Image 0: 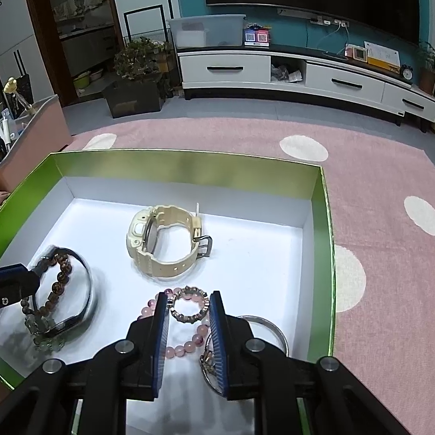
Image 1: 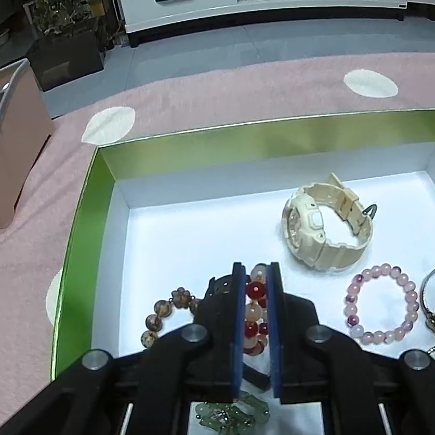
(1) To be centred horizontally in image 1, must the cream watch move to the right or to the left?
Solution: left
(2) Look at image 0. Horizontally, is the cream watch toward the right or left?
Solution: left
